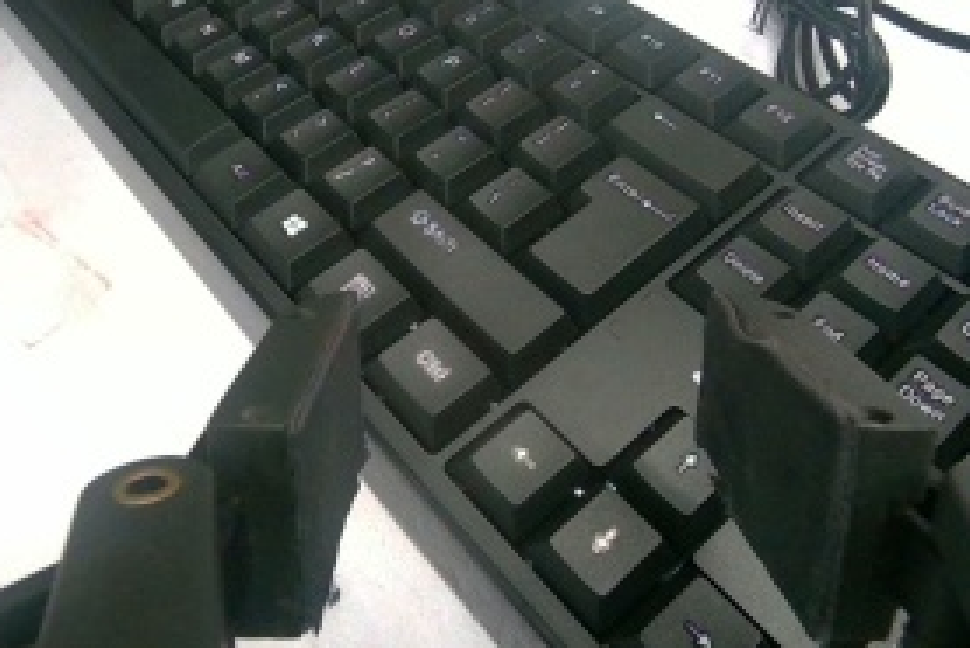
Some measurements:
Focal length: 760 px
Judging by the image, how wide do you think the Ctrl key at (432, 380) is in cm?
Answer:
~1.8 cm.
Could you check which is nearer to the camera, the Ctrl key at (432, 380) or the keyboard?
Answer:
The Ctrl key.
